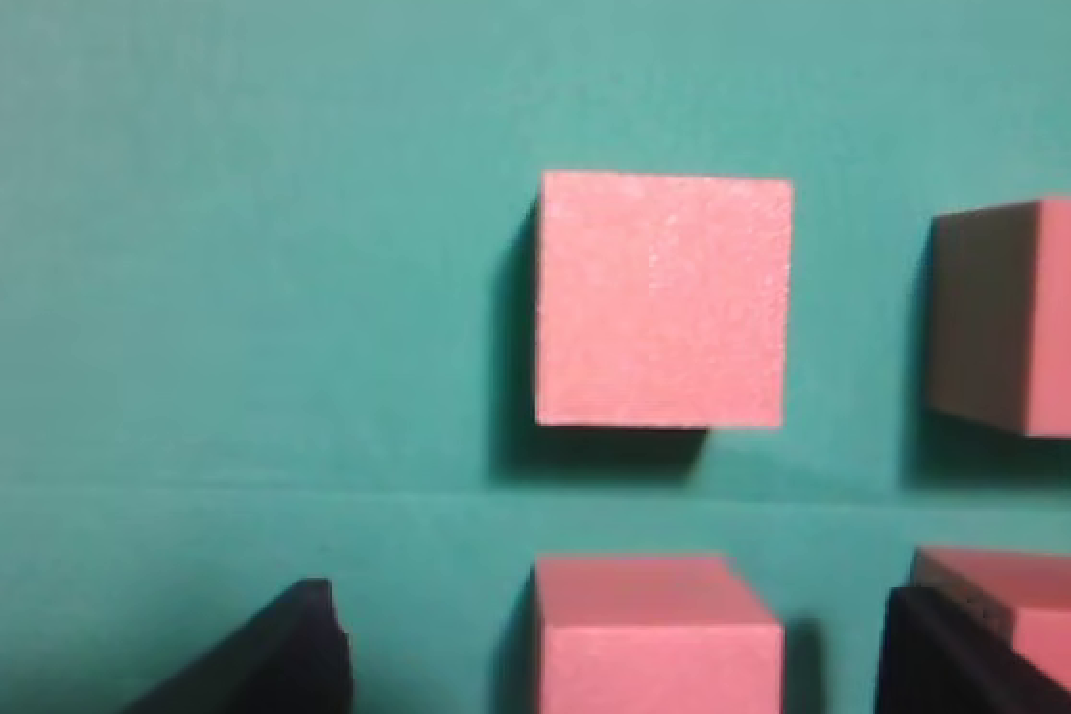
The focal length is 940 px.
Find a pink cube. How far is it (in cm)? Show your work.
Location: (663, 653)
Opposite edges: (541, 708), (781, 710)
Size in pixels = sqrt((781 - 541)^2 + (710 - 708)^2) = 240 px
True size: about 2.9 cm
Depth = focal length * true size / size in pixels = 940 * 2.9 / 240 = 11.4 cm
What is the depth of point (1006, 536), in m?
0.150
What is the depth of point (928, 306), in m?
0.145
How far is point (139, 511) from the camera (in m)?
0.134
